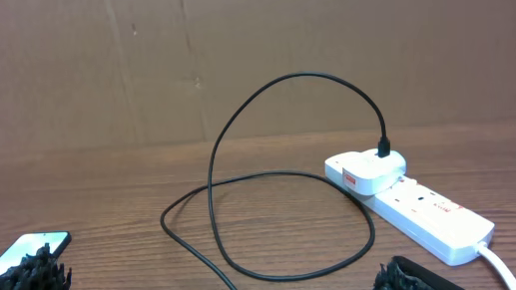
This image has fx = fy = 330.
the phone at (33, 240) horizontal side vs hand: Left.
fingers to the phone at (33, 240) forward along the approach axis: 10.2 inches.
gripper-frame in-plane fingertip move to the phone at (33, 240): 10.1 inches to the left and 8.2 inches down.
